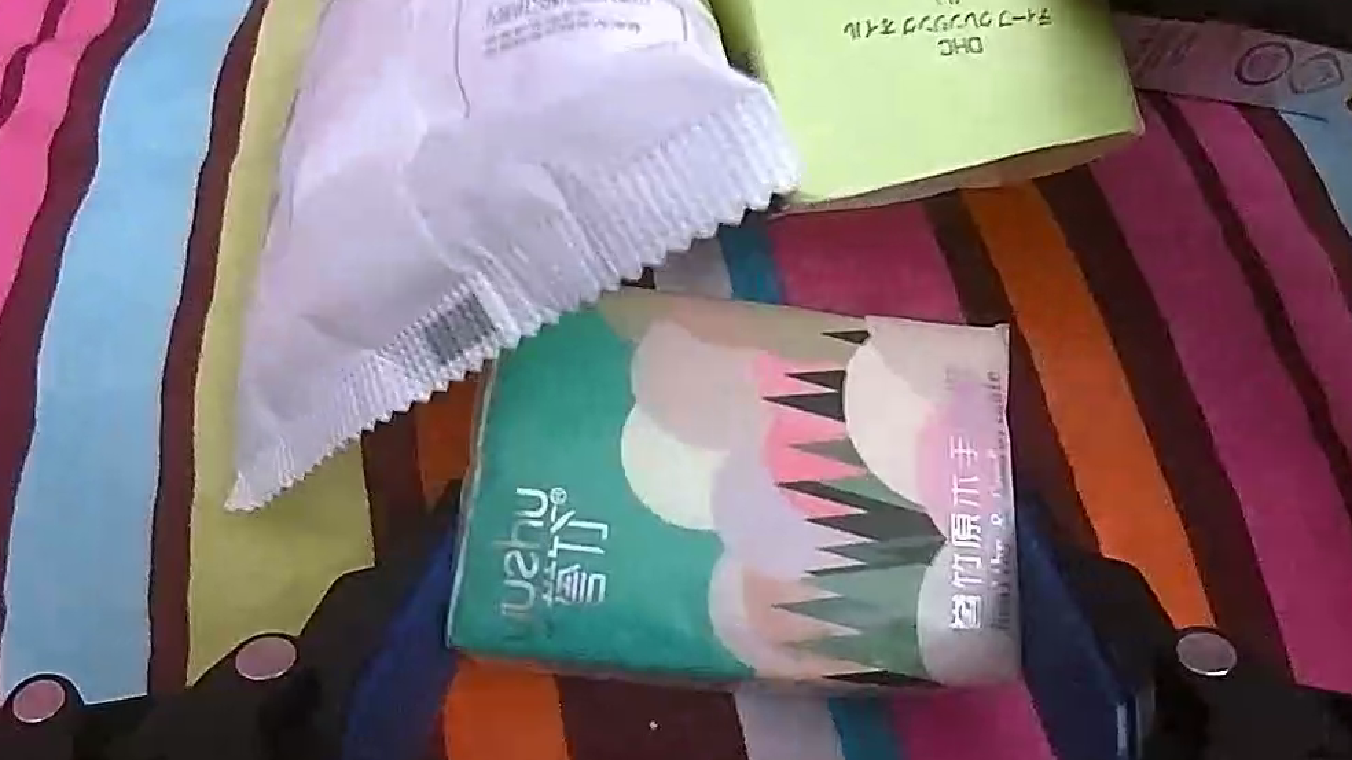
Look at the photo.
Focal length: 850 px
**Question:** Which way in the image, up or down, should the robot move the white wrapper to put it at the green tissue pack?
**Answer:** down

**Question:** With the green tissue pack as the goal, is the required motion of the white wrapper to the left or to the right in the image?
**Answer:** right

**Question:** Is the green tissue pack narrower than 0.04 m or not? (Y/N)
**Answer:** N

